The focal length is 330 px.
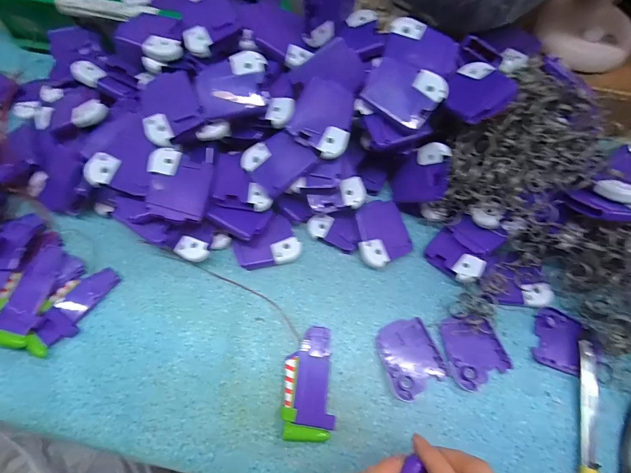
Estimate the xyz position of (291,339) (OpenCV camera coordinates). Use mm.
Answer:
(-21, 94, 302)

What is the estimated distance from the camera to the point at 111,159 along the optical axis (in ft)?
0.936

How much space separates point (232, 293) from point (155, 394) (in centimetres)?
10.5

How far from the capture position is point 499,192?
0.291 m

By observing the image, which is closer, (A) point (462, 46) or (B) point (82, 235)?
(A) point (462, 46)

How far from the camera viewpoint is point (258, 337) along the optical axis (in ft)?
0.992

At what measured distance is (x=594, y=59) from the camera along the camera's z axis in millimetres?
328

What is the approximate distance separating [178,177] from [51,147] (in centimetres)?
16.1

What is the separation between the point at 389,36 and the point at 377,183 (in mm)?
134

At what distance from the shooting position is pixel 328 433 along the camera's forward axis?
0.276 meters

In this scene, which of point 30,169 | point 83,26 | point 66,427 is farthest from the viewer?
point 83,26

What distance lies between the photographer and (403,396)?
0.286 m

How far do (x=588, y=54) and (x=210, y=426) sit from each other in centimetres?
49.1

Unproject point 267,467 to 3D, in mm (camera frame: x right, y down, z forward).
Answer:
(-39, 186, 269)

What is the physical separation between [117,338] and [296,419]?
17.5cm

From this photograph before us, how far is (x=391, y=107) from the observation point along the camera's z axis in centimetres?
28.6

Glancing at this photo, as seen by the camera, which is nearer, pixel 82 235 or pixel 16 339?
pixel 16 339

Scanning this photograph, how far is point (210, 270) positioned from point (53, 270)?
5.56 inches

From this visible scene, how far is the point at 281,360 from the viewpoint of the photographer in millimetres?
296

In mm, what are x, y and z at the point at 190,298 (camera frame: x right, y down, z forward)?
(-119, 59, 316)

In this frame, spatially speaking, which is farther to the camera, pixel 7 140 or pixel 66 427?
pixel 7 140

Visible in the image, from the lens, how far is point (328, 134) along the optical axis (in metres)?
0.288

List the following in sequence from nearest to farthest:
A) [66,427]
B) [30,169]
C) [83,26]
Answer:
1. [66,427]
2. [30,169]
3. [83,26]
